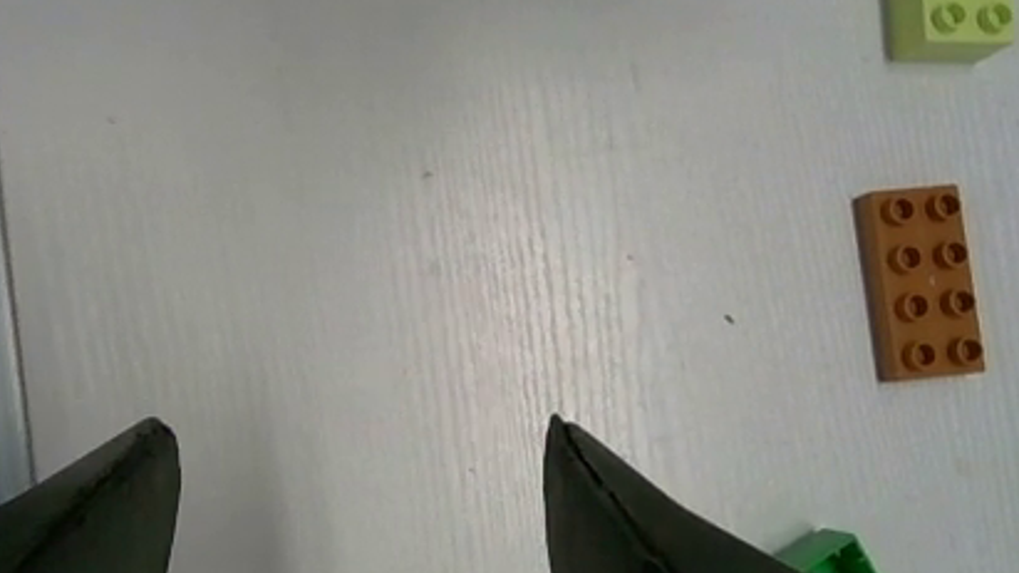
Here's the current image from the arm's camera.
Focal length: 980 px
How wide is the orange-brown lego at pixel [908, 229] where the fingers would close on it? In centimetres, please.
3.3 centimetres
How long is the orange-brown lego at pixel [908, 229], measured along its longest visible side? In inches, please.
2.4 inches
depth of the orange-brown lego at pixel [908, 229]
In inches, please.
12.6 inches
